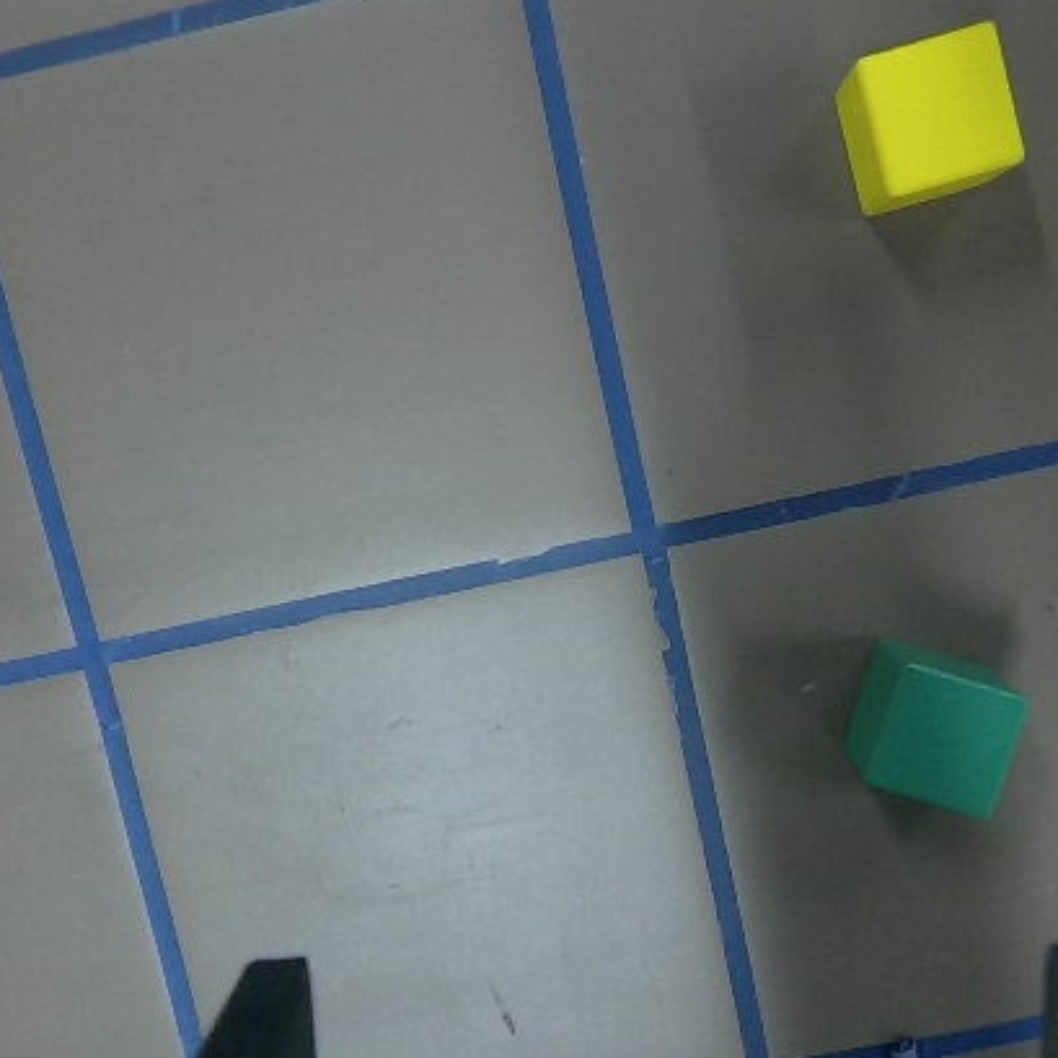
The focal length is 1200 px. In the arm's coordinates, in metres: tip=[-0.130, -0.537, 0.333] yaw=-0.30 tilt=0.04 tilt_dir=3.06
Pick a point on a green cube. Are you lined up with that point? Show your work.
Green cube: at (940, 723)
Where the gripper would land: (641, 593)
Offset right in the image ≈ 0.112 m
Offset up in the image ≈ -0.043 m
Image right, in the arm's axes = (cos(yaw), sin(yaw)) = (cos(-0.30), sin(-0.30)) = (0.955, -0.296)
Image up, in the arm's axes = (-sin(yaw), cos(yaw)) = (0.296, 0.955)
Move = offset right × image right + offset up × image up = 0.112 × (0.955, -0.296) + (-0.043) × (0.296, 0.955) = (0.094, -0.074) m
Goal = tip + move = (-0.130, -0.537) + (0.094, -0.074) = (-0.036, -0.611) m
Distance to move = √(0.094² + (-0.074)²) = 0.120 m
Lined up (within 0.02 m)? 0.120 ≥ 0.02, so no
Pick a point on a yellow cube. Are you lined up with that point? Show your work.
Yellow cube: at (927, 115)
Where the gripper would land: (641, 593)
Offset right in the image ≈ 0.100 m
Offset up in the image ≈ 0.177 m
Image right, in the arm's axes = (cos(yaw), sin(yaw)) = (cos(-0.30), sin(-0.30)) = (0.955, -0.296)
Image up, in the arm's axes = (-sin(yaw), cos(yaw)) = (0.296, 0.955)
Move = offset right × image right + offset up × image up = 0.100 × (0.955, -0.296) + 0.177 × (0.296, 0.955) = (0.148, 0.139) m
Goal = tip + move = (-0.130, -0.537) + (0.148, 0.139) = (0.018, -0.398) m
Distance to move = √(0.148² + 0.139²) = 0.203 m
Lined up (within 0.02 m)? 0.203 ≥ 0.02, so no
